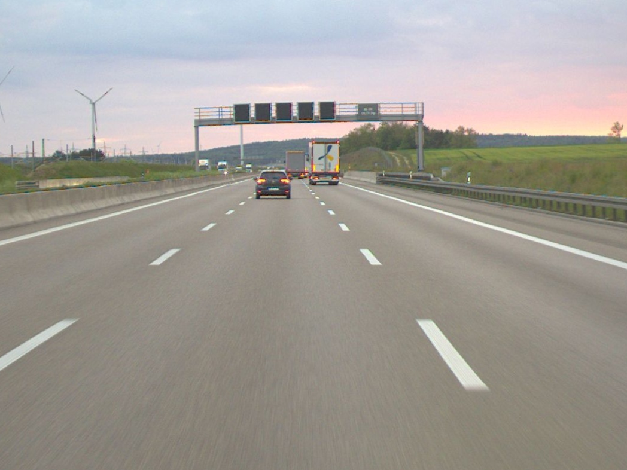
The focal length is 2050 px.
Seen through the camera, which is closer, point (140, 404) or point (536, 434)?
point (536, 434)

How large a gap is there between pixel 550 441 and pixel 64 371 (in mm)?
4844

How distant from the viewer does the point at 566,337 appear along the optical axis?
17960 mm

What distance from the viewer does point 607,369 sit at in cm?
1524

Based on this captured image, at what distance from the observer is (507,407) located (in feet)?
41.9

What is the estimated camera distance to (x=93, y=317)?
66.1 feet

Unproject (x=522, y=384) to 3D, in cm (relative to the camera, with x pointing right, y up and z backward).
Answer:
(144, -102, -1413)

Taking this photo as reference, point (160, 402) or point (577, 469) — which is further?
point (160, 402)

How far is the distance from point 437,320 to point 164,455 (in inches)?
366

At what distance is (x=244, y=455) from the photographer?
10.7 m

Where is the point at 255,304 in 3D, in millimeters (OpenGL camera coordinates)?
(-628, -738, -22050)

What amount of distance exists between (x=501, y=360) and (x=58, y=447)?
222 inches

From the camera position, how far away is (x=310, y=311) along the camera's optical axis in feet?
68.8

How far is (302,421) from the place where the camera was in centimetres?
1213

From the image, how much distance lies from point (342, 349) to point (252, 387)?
113 inches

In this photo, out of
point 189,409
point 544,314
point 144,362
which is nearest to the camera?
point 189,409

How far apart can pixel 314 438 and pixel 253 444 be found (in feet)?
1.23

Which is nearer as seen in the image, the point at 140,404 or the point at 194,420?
the point at 194,420

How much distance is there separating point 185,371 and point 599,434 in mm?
4327

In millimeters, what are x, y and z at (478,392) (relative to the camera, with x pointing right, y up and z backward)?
(1095, -1036, -13584)

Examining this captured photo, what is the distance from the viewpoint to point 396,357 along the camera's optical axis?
52.8 feet

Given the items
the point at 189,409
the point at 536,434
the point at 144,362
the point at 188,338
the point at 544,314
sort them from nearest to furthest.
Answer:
1. the point at 536,434
2. the point at 189,409
3. the point at 144,362
4. the point at 188,338
5. the point at 544,314

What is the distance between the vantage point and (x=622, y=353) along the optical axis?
16.6 m
